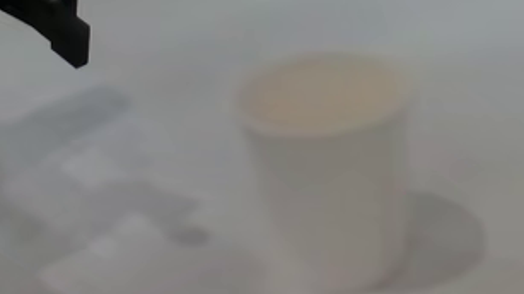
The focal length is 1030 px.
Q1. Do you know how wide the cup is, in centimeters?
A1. 5.9 cm.

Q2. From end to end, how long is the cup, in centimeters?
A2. 9.8 cm.

